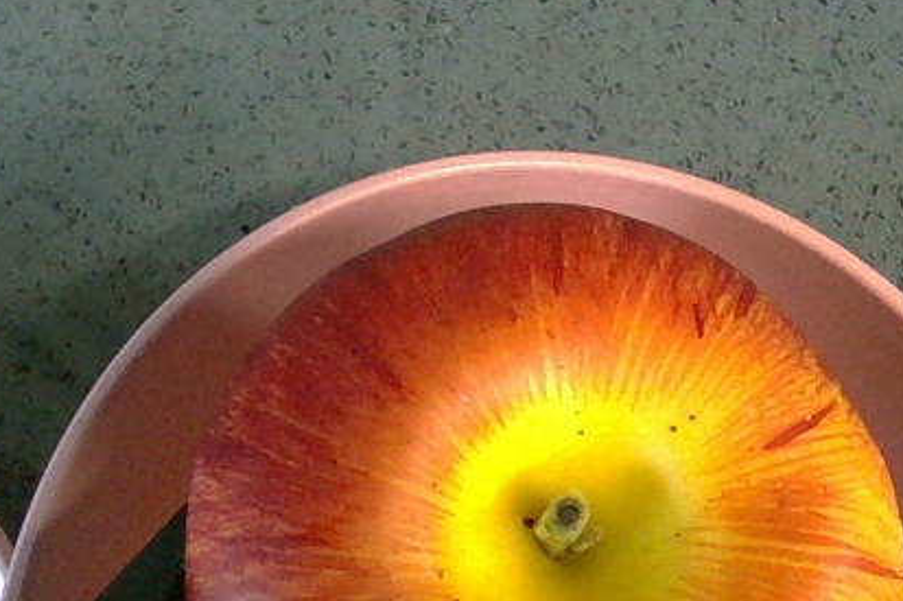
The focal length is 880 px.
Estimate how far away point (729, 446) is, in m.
0.074
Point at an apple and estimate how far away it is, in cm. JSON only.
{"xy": [547, 538], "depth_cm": 7.2}
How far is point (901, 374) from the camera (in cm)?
11.2
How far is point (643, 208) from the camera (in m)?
0.125
